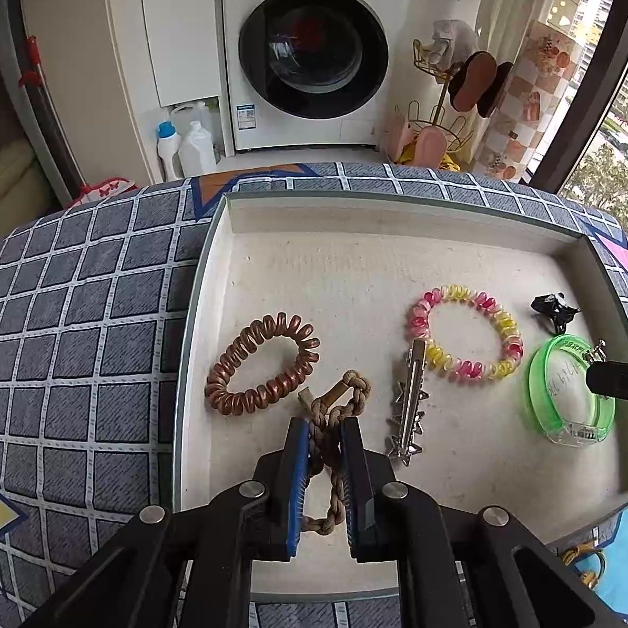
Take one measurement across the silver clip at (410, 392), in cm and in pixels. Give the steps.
True span ≈ 6.2 cm
Edges: (403, 462), (416, 339)
Span in pixels = √((416 - 403)² + (462 - 339)²) = 124 px
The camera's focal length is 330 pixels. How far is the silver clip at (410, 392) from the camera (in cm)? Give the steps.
Distance = focal length × true span / span in pixels = 330 × 6.2 / 124 = 16.5 cm
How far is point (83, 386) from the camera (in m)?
0.156
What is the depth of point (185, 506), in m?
0.111
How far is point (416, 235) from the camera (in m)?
0.215
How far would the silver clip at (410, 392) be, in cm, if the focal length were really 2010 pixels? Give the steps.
Distance = focal length × true span / span in pixels = 2010 × 6.2 / 124 = 100.5 cm
